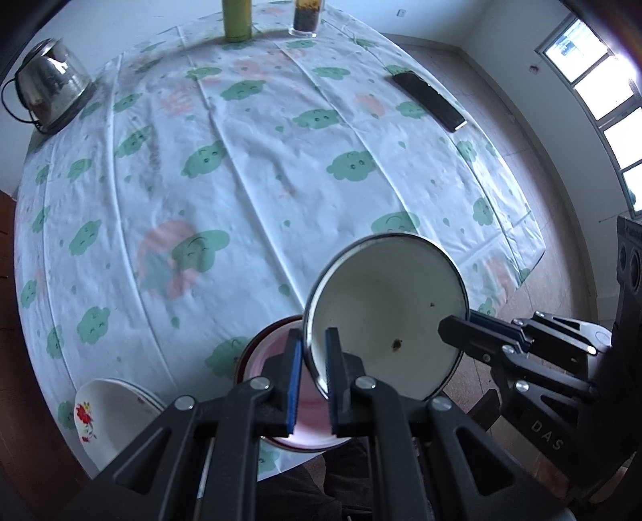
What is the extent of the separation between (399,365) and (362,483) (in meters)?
0.36

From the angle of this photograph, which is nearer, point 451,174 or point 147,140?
point 147,140

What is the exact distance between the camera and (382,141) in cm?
30.3

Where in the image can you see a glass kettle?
(52, 83)

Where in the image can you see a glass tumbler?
[305,17]

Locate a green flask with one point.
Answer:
(237, 20)

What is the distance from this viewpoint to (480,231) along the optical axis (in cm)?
30.7

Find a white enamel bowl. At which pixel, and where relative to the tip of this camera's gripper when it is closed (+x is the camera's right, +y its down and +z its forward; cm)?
(384, 304), offset (4.9, -1.4, 3.4)

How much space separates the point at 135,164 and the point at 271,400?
0.35m

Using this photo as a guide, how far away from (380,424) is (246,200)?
25.9 cm

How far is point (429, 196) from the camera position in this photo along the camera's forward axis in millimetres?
300

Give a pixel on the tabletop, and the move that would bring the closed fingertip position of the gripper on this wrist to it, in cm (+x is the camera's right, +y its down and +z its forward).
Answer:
(280, 180), offset (-3.9, -14.5, 14.2)

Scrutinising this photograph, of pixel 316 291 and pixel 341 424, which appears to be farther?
pixel 316 291

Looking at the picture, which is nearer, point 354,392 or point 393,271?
point 354,392

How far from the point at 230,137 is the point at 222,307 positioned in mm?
218

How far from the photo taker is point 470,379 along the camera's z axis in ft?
3.63

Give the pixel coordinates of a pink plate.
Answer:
(312, 417)

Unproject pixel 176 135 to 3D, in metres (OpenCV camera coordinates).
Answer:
(-0.193, -0.194, 0.264)

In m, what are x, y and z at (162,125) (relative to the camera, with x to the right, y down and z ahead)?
(-0.225, -0.221, 0.263)

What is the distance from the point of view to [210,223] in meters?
0.25

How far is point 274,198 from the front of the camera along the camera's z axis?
268 mm

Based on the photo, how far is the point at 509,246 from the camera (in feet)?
1.04

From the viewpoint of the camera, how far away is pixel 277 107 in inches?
11.47
